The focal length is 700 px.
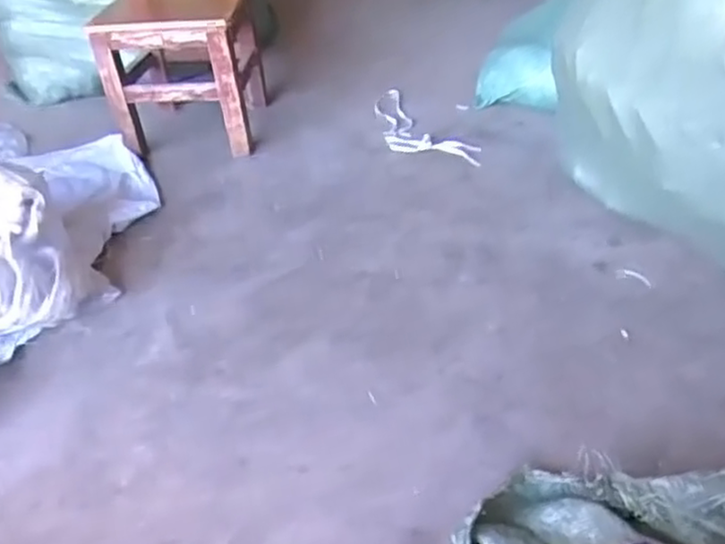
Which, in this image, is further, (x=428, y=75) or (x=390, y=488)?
(x=428, y=75)

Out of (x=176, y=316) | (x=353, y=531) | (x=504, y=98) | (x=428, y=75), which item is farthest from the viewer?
(x=428, y=75)

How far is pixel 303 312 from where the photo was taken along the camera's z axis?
4.125 ft

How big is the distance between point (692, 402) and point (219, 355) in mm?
761

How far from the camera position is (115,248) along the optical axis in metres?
1.461

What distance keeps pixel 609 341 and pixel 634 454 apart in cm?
20.5

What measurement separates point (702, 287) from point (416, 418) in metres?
0.538

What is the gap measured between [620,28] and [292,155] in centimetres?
83.2

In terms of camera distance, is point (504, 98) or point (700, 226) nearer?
point (700, 226)

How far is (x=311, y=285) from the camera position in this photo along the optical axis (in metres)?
1.307

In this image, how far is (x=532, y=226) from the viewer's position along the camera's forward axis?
143.5 cm

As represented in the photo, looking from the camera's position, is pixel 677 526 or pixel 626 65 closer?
pixel 677 526

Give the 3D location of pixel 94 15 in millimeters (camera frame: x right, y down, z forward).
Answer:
(-667, -637, 1795)

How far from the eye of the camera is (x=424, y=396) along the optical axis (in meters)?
1.074

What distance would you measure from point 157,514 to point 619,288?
32.73 inches

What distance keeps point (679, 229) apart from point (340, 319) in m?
0.606

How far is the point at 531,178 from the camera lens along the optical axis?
1.545m

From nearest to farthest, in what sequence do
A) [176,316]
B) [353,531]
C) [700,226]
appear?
[353,531] → [700,226] → [176,316]

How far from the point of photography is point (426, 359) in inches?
44.69

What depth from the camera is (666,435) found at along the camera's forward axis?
39.83 inches

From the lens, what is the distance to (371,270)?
1.322 metres

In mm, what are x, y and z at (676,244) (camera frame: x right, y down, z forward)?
(576, -50, 1288)

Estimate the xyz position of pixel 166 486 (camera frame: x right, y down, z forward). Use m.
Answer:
(-0.280, 0.306, 0.994)
